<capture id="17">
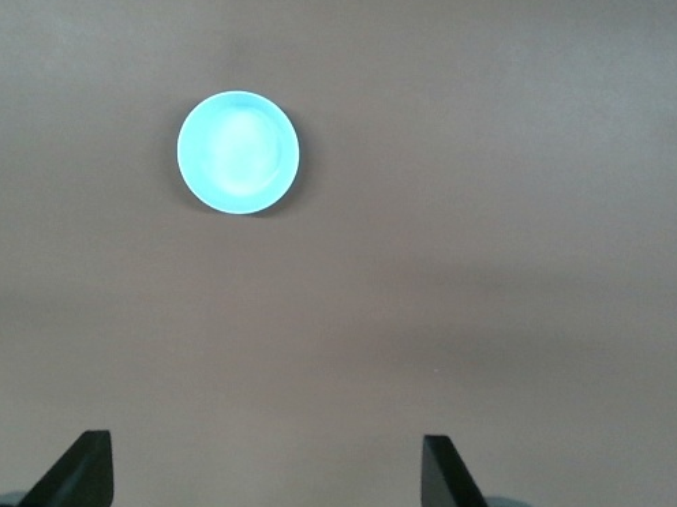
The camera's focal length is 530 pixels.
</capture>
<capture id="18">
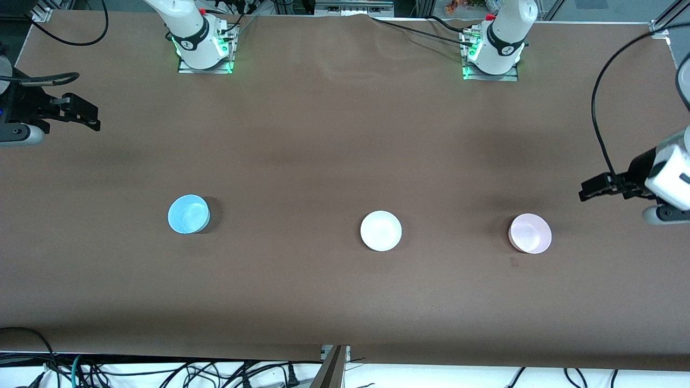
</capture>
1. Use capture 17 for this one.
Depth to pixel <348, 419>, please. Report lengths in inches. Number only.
25.3
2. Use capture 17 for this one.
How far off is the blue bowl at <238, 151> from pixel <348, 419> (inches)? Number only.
13.5
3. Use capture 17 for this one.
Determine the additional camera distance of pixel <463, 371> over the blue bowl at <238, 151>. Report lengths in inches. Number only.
3.5
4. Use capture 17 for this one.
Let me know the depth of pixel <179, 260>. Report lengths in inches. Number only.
22.8
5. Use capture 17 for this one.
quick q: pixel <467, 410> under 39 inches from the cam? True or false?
true
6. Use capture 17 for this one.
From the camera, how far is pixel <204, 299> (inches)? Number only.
23.3
